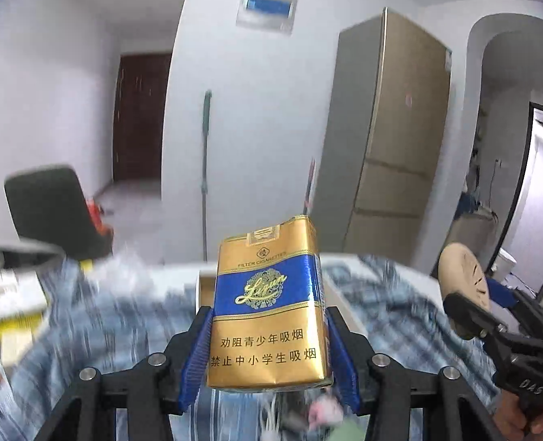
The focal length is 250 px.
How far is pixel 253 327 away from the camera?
0.319 ft

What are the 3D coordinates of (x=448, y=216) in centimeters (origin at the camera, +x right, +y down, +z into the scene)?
(128.4, -6.6, 147.3)

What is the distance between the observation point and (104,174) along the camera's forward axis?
10.135 feet

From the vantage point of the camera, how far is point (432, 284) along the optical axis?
57.1cm

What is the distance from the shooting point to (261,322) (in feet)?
0.320

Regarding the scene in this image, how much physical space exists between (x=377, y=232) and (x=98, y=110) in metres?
3.547

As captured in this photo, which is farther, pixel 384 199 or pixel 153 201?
pixel 153 201

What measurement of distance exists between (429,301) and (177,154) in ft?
4.337

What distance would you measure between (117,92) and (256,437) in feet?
14.173

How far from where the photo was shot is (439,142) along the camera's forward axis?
1108mm

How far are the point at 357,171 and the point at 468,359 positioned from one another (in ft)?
3.201

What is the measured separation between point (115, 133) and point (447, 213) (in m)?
4.323

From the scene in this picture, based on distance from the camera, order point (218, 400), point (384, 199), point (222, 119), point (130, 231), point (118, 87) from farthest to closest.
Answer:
point (118, 87) → point (130, 231) → point (222, 119) → point (384, 199) → point (218, 400)

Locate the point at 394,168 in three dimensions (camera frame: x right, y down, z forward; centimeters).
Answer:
(60.1, -26.8, 109.9)

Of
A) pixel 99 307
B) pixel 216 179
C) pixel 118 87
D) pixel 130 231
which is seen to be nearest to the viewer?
pixel 99 307

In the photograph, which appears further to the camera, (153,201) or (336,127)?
(153,201)

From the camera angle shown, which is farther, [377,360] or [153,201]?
[153,201]

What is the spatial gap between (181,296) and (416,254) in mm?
1648

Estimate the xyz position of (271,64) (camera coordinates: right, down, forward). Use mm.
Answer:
(4, -901, 1221)

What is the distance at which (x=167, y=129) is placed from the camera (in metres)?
1.217

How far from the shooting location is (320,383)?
0.078 meters

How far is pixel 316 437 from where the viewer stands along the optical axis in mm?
199

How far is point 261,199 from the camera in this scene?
4.983 feet
